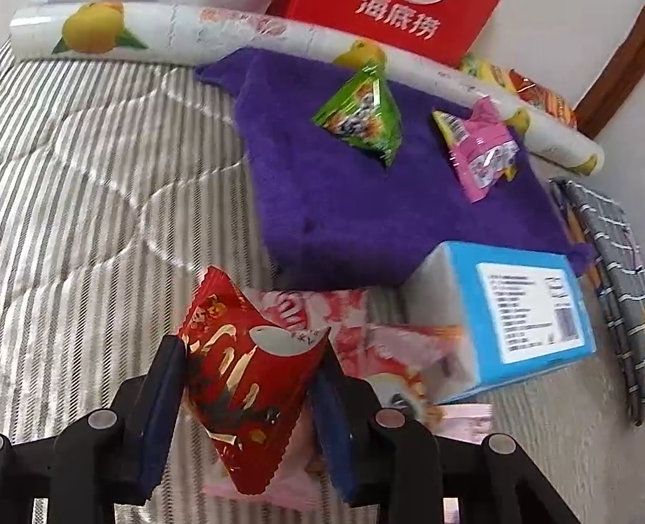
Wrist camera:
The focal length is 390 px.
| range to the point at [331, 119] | 12.3 in. |
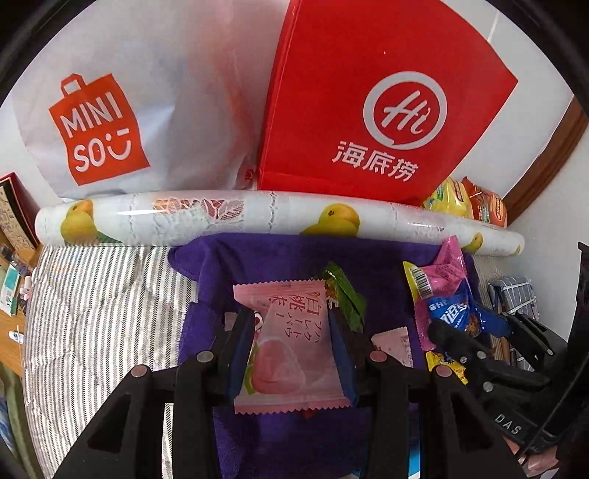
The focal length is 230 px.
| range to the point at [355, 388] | 2.6 in. |
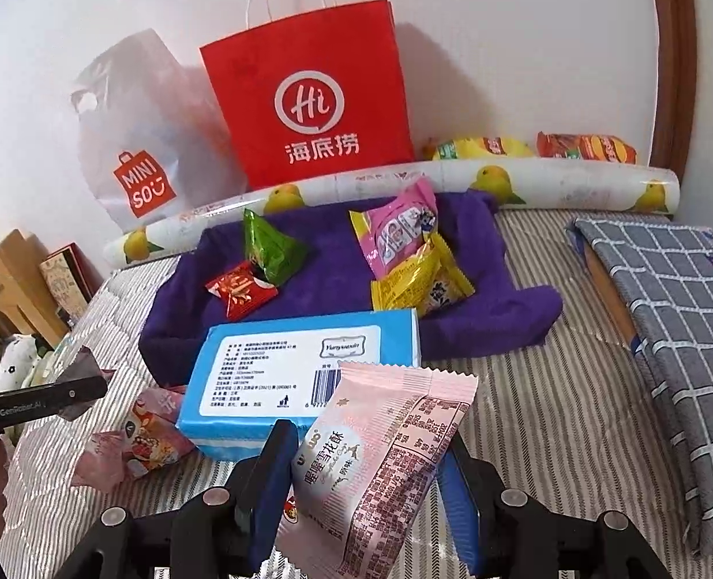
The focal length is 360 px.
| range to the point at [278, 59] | 13.6 in. |
